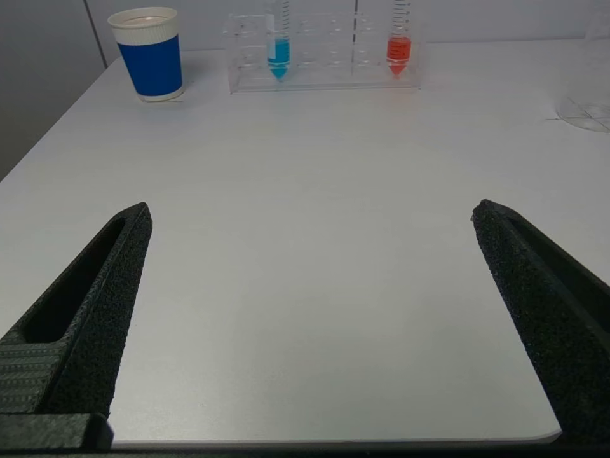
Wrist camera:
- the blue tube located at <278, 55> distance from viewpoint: 51.0 centimeters
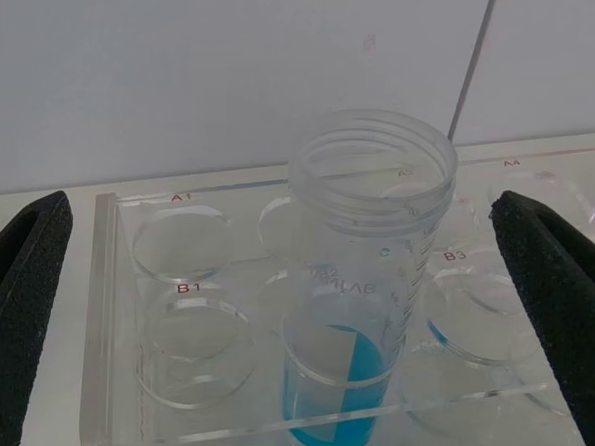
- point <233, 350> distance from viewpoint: 18.2 centimeters
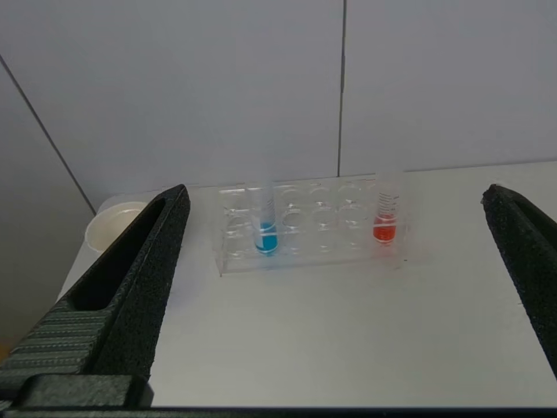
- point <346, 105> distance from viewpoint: 51.1 centimeters
